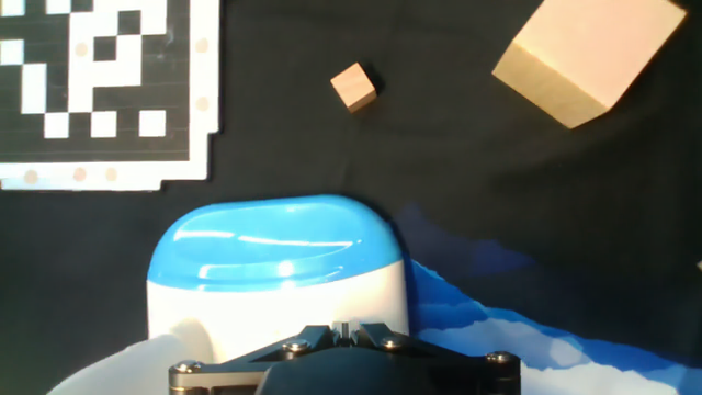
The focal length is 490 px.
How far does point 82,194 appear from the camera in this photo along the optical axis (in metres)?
0.335

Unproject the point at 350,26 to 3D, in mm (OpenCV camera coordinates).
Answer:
(-3, -107, 321)

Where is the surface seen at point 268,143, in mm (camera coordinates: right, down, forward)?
(-56, -33, 324)

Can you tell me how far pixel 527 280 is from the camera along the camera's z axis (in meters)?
0.304

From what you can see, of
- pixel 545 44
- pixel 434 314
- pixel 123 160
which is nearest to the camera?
pixel 545 44

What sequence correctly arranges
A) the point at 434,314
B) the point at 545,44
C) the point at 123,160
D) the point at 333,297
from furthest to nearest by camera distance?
the point at 123,160, the point at 434,314, the point at 333,297, the point at 545,44

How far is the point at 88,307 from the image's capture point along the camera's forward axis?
33.1 centimetres

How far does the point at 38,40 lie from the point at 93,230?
5.39 inches

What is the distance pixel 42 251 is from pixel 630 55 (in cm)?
37.4

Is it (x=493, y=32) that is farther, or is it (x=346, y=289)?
(x=493, y=32)

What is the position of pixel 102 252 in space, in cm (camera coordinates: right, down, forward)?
(-16.8, 4.0, 33.2)

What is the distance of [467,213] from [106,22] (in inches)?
10.67

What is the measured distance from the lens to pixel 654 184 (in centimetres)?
29.8

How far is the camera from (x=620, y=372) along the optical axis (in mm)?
296

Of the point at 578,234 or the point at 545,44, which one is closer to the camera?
the point at 545,44

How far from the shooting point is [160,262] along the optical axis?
30.1cm

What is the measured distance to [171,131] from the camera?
0.328m

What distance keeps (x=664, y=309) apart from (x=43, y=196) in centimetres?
40.3

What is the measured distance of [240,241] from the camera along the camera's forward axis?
11.64 inches

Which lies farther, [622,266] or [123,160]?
[123,160]

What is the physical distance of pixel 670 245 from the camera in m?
0.296

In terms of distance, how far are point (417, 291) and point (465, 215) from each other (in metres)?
0.056

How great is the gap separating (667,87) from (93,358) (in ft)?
1.317
